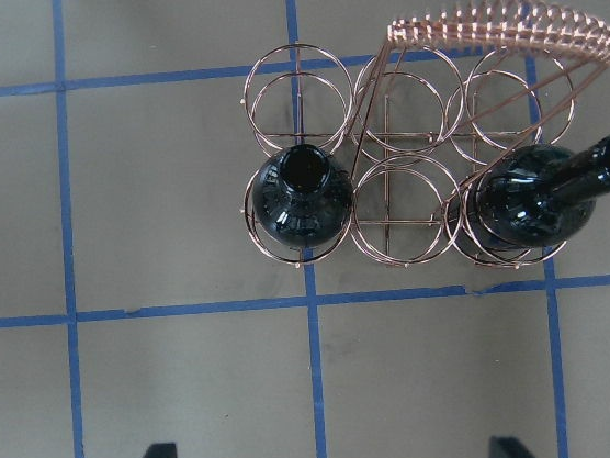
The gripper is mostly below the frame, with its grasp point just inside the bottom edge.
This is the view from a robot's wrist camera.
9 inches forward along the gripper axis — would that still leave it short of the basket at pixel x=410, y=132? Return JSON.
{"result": true}
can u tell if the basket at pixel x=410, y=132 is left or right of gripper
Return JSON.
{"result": "right"}
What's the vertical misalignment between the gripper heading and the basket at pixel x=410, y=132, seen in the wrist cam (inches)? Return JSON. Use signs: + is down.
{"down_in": -6.1}
